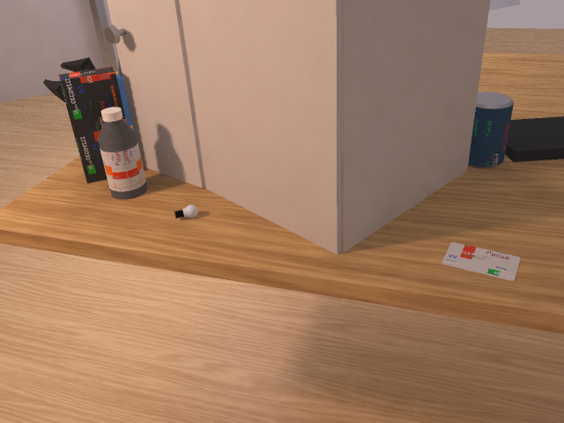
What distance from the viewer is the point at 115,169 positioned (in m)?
0.839

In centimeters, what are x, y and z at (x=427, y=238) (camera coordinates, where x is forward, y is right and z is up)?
(72.4, 19.8, -3.6)

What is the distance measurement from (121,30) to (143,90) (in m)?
0.096

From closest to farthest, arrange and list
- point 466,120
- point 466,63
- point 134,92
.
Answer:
point 466,63 < point 466,120 < point 134,92

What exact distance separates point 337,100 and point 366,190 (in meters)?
0.145

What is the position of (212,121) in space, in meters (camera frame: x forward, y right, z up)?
(0.791, -0.102, 0.134)

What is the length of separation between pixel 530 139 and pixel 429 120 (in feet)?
0.957

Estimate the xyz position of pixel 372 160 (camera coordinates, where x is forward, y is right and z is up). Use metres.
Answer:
(0.681, 0.115, 0.065)

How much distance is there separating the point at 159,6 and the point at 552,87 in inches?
36.08

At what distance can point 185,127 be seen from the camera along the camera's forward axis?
33.02 inches

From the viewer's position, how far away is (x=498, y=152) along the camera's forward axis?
87.6 cm

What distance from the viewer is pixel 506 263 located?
0.666 m

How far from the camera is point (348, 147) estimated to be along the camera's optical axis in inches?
25.03

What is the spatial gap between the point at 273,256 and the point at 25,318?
1312mm

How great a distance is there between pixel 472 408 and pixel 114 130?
42.25 inches

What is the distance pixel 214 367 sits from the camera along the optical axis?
4.862 ft

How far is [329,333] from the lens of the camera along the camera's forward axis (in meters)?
1.570

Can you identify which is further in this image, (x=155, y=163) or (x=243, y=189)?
(x=155, y=163)

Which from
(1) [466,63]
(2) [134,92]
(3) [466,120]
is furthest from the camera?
(2) [134,92]

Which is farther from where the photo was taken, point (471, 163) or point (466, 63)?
point (471, 163)

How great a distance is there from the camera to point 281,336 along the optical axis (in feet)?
5.156

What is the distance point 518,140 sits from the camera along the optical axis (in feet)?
3.056
